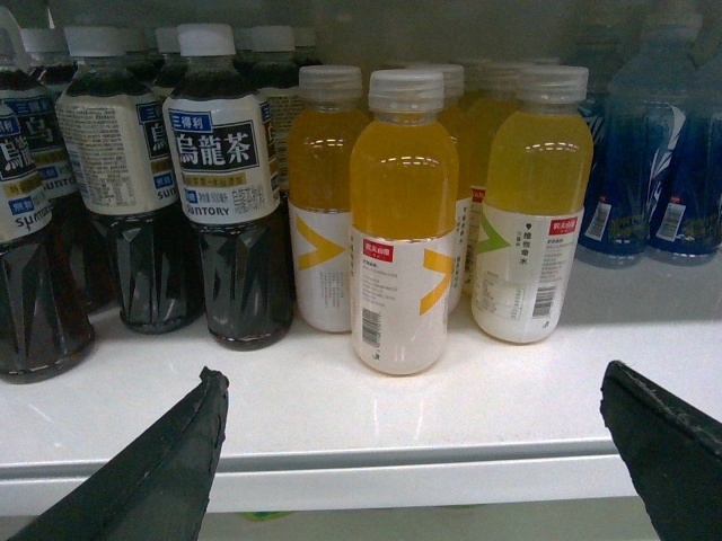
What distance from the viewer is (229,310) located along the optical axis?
0.310 meters

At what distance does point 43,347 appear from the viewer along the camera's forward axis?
0.950 ft

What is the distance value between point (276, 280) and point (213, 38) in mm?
150

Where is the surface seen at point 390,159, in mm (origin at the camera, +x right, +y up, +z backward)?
(12, 64, -240)

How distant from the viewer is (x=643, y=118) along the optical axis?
1.317ft

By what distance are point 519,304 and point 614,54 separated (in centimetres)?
30.6

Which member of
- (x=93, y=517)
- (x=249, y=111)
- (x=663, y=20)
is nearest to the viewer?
(x=93, y=517)

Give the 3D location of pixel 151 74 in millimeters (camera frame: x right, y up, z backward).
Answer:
(-160, 150, -330)

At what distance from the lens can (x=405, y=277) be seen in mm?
260

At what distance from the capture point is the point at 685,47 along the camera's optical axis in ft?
1.314

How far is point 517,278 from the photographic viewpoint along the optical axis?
0.303 meters

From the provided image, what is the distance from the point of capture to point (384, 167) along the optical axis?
0.242m

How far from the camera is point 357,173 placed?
0.253 metres

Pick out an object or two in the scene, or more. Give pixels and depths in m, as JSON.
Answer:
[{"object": "tea bottles", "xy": [231, 225], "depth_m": 0.278}, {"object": "yellow bottles", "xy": [405, 225], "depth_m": 0.249}]

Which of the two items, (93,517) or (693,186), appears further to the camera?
(693,186)

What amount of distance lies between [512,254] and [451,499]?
0.155m

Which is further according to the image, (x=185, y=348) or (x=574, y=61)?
(x=574, y=61)

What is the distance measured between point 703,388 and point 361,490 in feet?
0.757
